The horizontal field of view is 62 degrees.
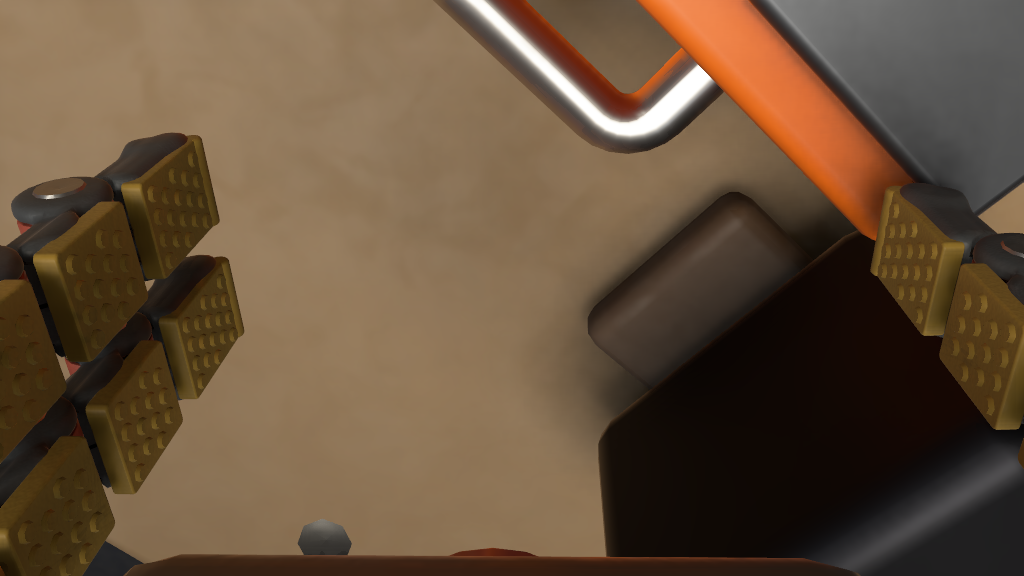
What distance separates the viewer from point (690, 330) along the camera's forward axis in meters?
0.317

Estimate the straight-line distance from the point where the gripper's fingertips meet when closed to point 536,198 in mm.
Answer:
150

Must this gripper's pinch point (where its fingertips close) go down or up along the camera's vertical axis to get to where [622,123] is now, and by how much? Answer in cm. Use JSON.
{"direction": "up", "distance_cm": 3.2}

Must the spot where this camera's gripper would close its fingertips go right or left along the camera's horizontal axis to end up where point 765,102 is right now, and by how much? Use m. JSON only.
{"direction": "right", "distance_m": 0.043}

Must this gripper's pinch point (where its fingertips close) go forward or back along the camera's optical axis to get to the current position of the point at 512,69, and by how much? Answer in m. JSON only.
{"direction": "forward", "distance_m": 0.048}

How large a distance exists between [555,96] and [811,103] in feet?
0.235

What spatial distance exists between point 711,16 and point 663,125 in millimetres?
63

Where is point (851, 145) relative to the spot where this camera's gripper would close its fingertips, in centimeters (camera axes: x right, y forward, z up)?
(6.1, 0.0, 1.8)

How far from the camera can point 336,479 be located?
0.387 meters

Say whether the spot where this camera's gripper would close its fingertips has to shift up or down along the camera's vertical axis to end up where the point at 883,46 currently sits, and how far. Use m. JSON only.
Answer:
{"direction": "up", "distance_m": 0.032}

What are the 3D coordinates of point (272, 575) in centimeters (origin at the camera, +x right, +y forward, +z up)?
(-0.9, 3.3, -1.1)

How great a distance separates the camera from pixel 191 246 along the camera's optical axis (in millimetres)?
157

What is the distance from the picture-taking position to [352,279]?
1.102ft

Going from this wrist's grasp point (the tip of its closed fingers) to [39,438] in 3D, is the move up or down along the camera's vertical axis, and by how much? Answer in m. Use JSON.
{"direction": "down", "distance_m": 0.032}

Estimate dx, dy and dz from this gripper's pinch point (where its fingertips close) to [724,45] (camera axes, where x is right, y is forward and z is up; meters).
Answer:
(0.034, -0.009, 0.035)

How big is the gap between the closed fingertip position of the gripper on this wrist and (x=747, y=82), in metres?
0.049

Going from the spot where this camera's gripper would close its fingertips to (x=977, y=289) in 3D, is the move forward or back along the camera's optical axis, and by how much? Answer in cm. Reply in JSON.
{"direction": "back", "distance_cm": 4.0}

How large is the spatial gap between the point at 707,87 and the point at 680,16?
0.194ft

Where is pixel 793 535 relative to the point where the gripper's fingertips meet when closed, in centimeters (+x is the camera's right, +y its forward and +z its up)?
(6.7, 5.2, -7.5)

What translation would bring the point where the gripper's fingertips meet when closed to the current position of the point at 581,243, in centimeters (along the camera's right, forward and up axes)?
(2.0, 15.6, 0.6)
